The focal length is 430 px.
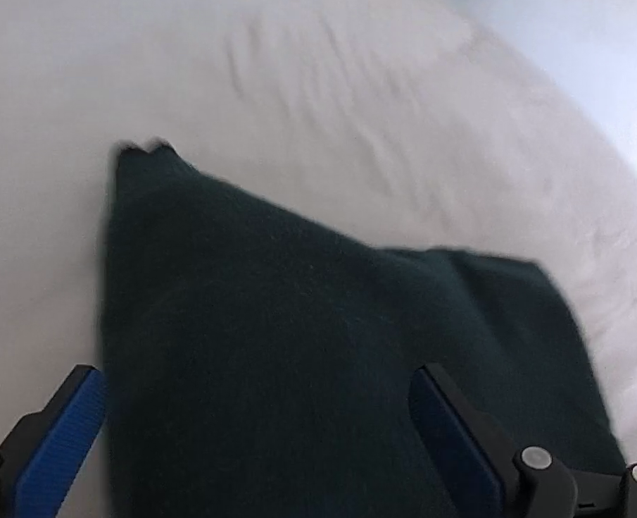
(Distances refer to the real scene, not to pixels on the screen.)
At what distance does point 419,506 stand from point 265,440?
6.4 cm

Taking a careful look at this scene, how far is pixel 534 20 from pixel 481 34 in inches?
44.29

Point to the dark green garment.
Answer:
(291, 361)

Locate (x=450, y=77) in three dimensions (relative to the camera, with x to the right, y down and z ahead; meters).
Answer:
(0.178, -0.232, 0.512)

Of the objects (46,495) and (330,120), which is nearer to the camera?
(46,495)

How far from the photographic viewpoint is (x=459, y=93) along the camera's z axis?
0.483m

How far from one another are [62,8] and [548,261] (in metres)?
0.524

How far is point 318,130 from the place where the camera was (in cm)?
32.1

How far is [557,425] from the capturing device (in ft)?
0.608

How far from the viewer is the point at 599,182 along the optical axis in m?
0.476

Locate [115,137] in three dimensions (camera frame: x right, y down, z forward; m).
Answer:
(-0.126, -0.077, 0.246)

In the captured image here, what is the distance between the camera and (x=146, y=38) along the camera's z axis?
1.121 feet

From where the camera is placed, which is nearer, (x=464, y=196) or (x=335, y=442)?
(x=335, y=442)

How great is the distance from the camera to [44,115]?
236 mm

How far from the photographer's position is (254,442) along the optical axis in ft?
0.431

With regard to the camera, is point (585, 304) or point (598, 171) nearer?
point (585, 304)

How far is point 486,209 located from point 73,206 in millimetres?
294

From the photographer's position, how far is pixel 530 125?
504 mm
